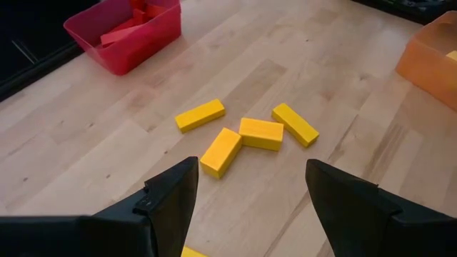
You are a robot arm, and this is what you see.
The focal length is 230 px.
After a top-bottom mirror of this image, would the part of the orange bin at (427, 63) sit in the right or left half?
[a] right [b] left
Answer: a
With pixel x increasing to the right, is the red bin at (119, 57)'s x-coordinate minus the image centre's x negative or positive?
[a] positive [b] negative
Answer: b
